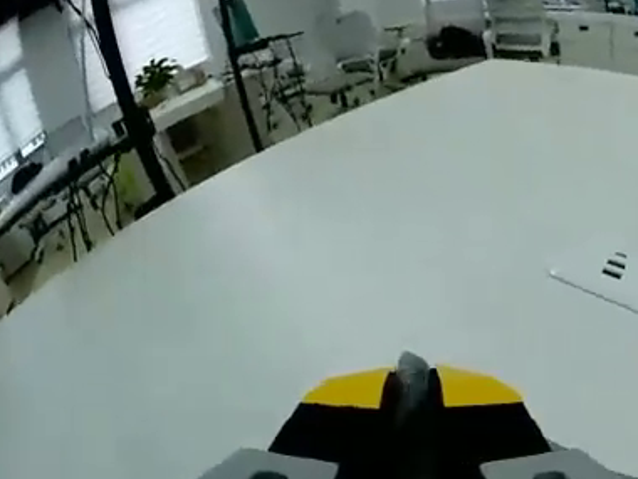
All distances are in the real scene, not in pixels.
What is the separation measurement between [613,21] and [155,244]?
8.254 ft

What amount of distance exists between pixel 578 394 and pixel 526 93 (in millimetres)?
503

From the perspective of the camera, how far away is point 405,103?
55.3cm

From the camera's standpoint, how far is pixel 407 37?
2.84 metres

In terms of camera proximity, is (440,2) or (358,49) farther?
(358,49)

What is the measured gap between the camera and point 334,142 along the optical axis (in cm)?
48.1

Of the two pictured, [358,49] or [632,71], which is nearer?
[632,71]

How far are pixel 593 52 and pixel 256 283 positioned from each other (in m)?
2.47

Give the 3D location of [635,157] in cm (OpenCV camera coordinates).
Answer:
(30.9, -7.8, 24.1)

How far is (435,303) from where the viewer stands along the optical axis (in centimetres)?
20.3

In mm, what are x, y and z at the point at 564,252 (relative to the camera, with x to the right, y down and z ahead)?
(160, 12, 193)

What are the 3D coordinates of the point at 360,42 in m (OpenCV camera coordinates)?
(0.301, -1.760, 2.841)

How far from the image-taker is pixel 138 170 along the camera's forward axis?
2.60 meters

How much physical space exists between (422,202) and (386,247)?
0.06 m

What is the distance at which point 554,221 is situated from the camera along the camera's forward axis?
0.722 feet

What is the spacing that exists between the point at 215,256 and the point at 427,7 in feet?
8.88

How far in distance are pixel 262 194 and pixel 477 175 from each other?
23.6 cm

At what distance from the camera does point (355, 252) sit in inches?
10.54

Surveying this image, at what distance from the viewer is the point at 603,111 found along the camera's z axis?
0.34 meters

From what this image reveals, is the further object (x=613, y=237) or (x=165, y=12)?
(x=165, y=12)

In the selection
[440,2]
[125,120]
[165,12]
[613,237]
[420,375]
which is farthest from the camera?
[165,12]

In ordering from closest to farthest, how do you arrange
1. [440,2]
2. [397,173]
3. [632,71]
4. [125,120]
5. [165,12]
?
[397,173], [125,120], [632,71], [440,2], [165,12]

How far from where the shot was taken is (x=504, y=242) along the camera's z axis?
8.73 inches
